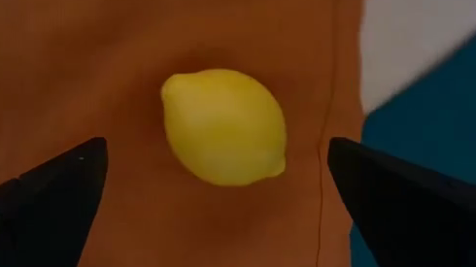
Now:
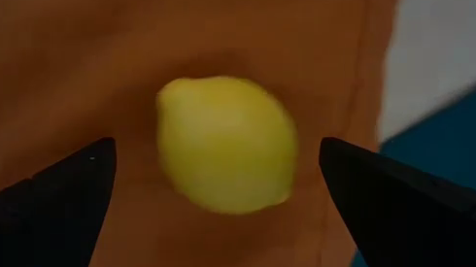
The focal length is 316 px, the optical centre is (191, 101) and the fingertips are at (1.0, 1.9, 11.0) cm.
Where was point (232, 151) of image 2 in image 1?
[227, 133]
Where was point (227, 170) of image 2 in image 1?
[225, 149]
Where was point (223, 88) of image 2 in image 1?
[214, 80]
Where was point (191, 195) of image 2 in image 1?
[197, 174]
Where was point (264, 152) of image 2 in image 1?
[256, 133]
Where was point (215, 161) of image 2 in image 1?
[213, 143]
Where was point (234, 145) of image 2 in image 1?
[228, 128]
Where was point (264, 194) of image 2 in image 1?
[259, 168]
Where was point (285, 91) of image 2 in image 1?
[271, 77]
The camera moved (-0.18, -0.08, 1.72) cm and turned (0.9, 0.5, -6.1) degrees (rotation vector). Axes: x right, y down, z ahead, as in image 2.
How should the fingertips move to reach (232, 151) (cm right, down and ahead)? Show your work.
Match in image 1: (227, 133)
Lens distortion: small, but the parallax is too slight for a reliable depth
Depth by eye: about 9.7 cm
Right of the camera = (x - centre x) * depth / focal length = (232 - 191) * 9.7 / 316 = 1.3 cm
Down from the camera = (y - centre y) * depth / focal length = (151 - 101) * 9.7 / 316 = 1.5 cm
Offset = (right, down, depth) - fingertips = (1.3, 1.5, 9.7) - (1.0, 1.9, 11.0) = (0.3, -0.4, -1.3) cm
Between the fingers? yes
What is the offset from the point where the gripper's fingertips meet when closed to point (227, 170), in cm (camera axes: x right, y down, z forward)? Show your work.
Match in image 1: (225, 149)
Lens distortion: small
Corrected for the turn = (225, 149) rotated by (-0.9, -0.5, 6.1) degrees = (217, 157)
Shift in y = 157 - 170 = -13 px
Pixels from centre = 157 - 101 = 56 px
Depth = (focal length * move down - pixels from centre * move ahead) / shift = (316 * (-0.08) - 56 * 1.72) / (-13) = (-25.28 - 96.32) / (-13) = -121.6 / (-13) = 9.4 cm
Right of the camera = (x - centre x) * depth / focal length = (227 - 191) * 9.4 / 316 = 1.1 cm
Down from the camera = (y - centre y) * depth / focal length = (170 - 101) * 9.4 / 316 = 2.1 cm
Offset = (right, down, depth) - fingertips = (1.1, 2.1, 9.4) - (1.0, 1.9, 11.0) = (0.1, 0.2, -1.6) cm
Between the fingers? yes
